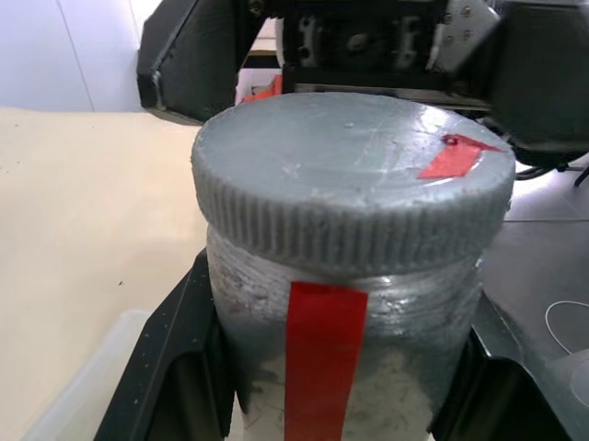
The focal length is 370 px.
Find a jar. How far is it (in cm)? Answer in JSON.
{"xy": [359, 371], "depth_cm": 5.6}
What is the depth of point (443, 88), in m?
0.10
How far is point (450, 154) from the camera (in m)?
0.06
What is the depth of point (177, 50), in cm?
6.9
